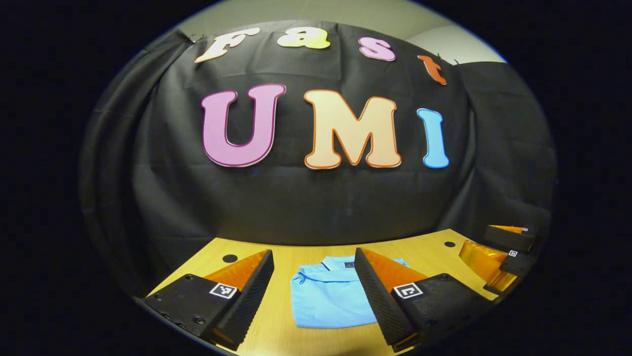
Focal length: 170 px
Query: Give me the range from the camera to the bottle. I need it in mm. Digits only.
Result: not in view
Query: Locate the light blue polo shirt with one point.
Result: (x=329, y=299)
